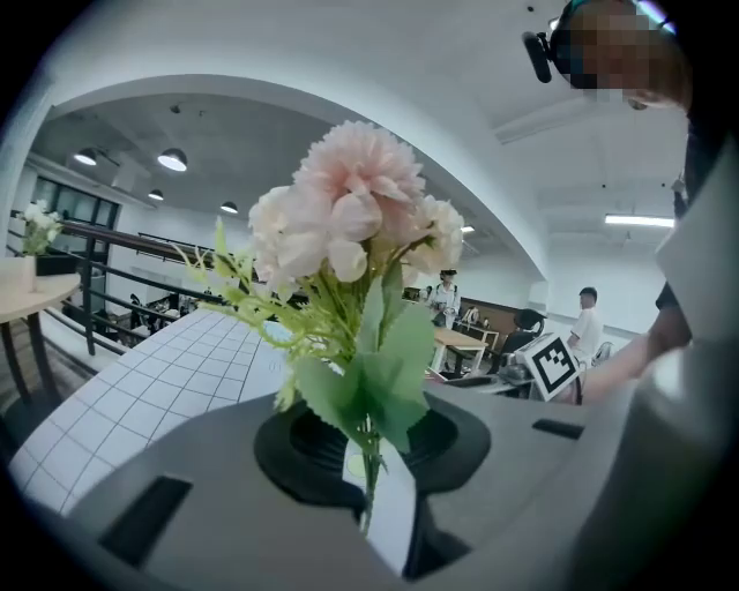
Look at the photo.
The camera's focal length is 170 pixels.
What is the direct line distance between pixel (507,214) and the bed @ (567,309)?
I don't see any bed in this image.
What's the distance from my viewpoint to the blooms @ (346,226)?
Relative to the camera, the blooms @ (346,226) sits at a depth of 8cm.
